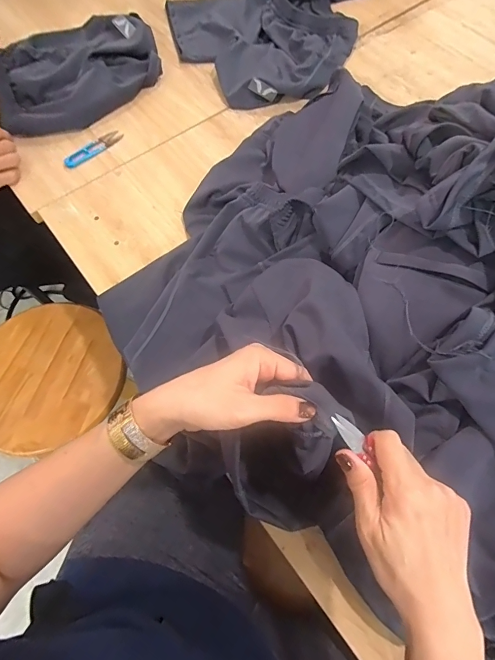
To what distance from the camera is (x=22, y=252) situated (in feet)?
2.59

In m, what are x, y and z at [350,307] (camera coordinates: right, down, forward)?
(0.116, -0.026, 0.419)

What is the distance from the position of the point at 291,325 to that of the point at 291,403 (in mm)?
137

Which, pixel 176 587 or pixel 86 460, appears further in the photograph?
pixel 176 587

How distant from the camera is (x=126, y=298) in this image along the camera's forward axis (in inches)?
22.56

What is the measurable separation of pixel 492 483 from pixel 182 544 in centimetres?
32.4

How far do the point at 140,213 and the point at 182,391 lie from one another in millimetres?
454

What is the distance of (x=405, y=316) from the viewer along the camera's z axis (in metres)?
0.39

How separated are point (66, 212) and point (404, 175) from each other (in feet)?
1.77

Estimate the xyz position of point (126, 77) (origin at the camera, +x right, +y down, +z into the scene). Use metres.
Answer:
(-0.242, -0.511, 0.753)

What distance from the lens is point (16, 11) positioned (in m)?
0.89

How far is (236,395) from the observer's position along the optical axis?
0.936 feet

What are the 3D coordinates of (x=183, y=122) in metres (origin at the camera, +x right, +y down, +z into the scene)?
(-0.125, -0.408, 0.733)

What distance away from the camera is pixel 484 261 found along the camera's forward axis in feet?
1.24

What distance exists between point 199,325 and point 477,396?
34.9 cm

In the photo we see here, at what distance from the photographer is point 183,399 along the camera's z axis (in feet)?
0.96

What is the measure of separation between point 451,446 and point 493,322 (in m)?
0.12

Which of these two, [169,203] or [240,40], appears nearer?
[169,203]

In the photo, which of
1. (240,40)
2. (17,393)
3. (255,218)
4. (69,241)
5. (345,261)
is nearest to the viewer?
(345,261)

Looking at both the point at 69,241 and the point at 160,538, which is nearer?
the point at 160,538

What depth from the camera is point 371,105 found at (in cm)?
70.9

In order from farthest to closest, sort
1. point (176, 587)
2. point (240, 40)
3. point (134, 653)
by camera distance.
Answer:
point (240, 40) → point (176, 587) → point (134, 653)

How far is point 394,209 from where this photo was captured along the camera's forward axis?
1.418ft
